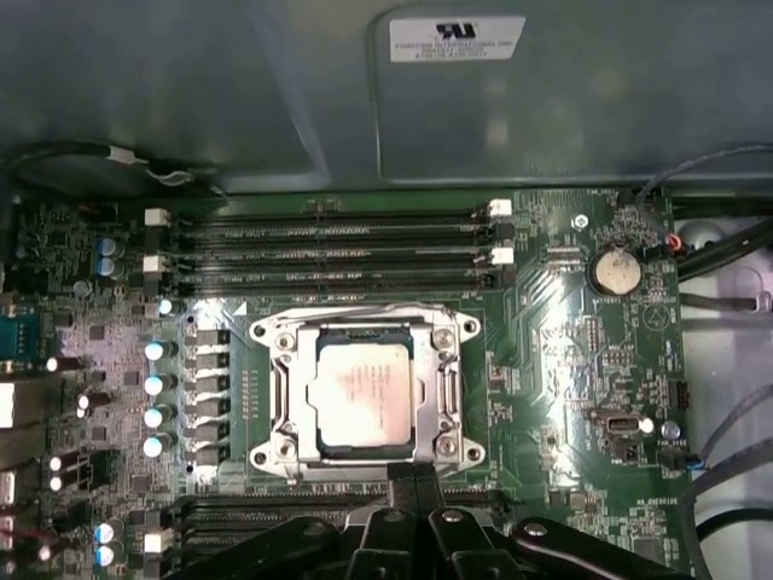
> Which way would a fan aimed from the coin battery at (x=614, y=267) at the cpu push the air, left or right as seen by the camera?
left
> Could the gripper sweep through the whole left half of the photo and hit the coin battery at (x=614, y=267)?
no
